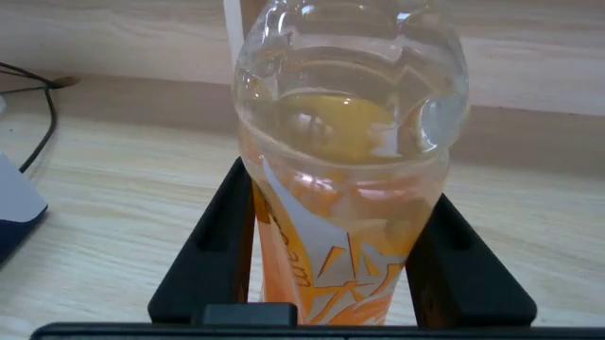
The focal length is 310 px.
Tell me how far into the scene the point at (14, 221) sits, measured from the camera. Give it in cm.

24.7

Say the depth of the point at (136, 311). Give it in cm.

19.9

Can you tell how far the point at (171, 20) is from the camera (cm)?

38.3

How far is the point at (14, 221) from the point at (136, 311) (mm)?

141

